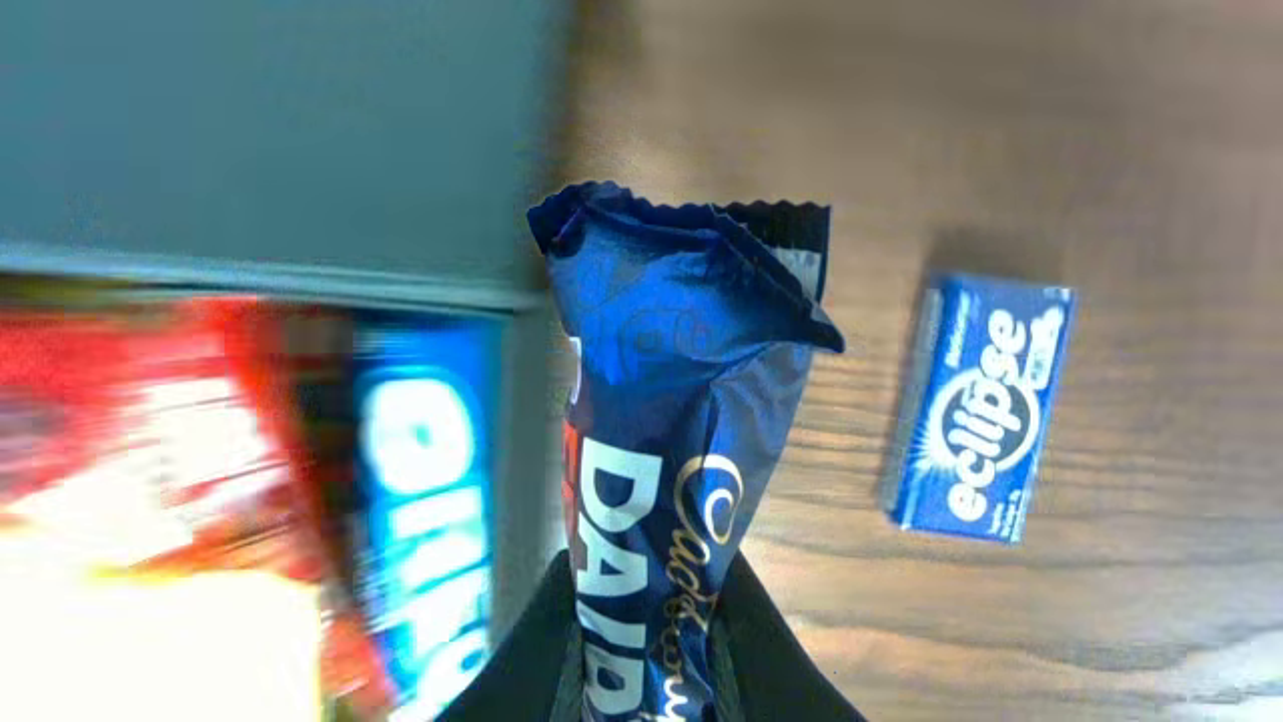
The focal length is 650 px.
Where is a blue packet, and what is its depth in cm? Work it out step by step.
Location: (991, 339)
Edges: (950, 533), (1003, 280)
Apparent size = √((1003 - 950)² + (533 - 280)²) = 258 px
Real size ≈ 7.6 cm
Distance from the camera = focal length · real size / apparent size = 650 · 7.6 / 258 = 19.1 cm
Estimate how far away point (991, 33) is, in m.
0.195
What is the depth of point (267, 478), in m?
0.154
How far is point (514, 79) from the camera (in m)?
0.142
